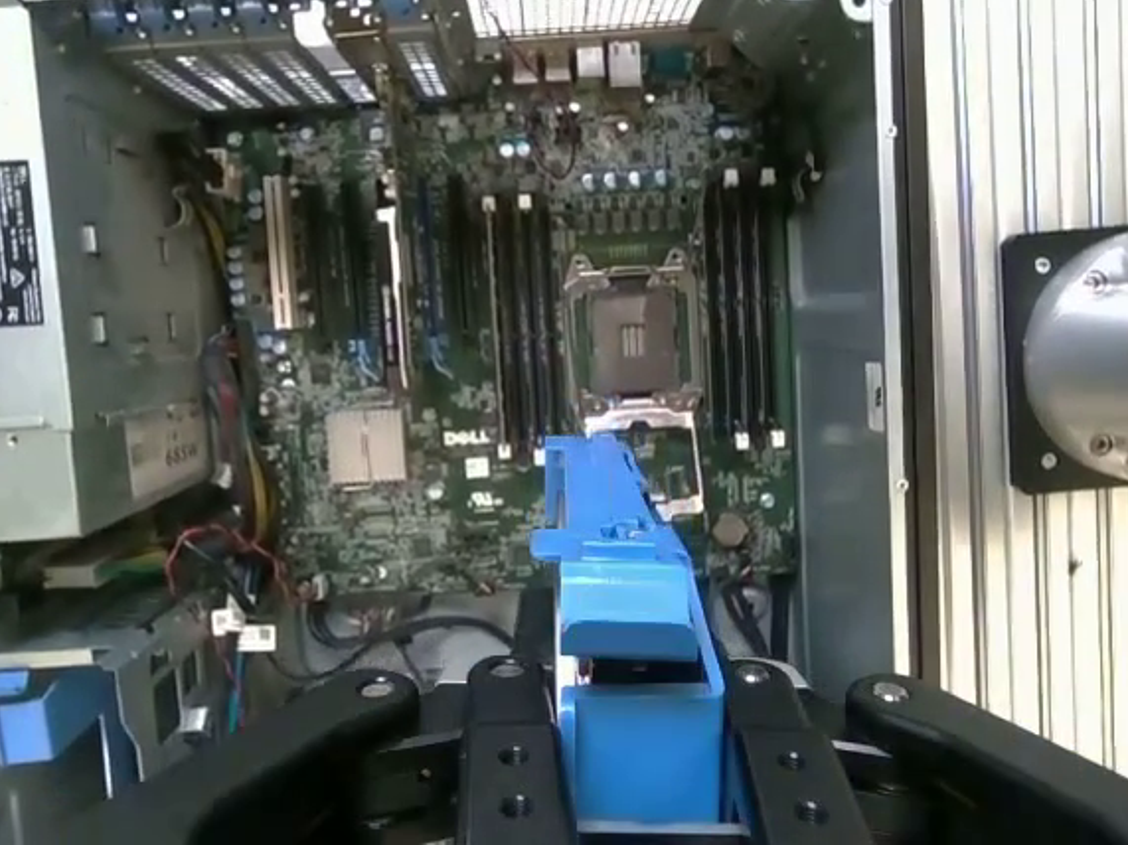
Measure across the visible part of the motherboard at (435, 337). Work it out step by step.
Real span ≈ 31.7 cm
Opposite edges: (245, 354), (786, 307)
Span in pixels = √((786 − 245)² + (354 − 307)²) = 543 px
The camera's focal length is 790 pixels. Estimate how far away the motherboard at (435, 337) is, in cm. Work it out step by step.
Depth = focal length × real span ÷ span in pixels = 790 × 31.7 ÷ 543 = 46.1 cm
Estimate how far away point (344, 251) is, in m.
0.453
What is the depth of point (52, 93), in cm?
31.1
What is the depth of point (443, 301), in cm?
45.5
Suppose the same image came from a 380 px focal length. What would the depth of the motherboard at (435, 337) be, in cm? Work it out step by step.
Depth = focal length × real span ÷ span in pixels = 380 × 31.7 ÷ 543 = 22.2 cm
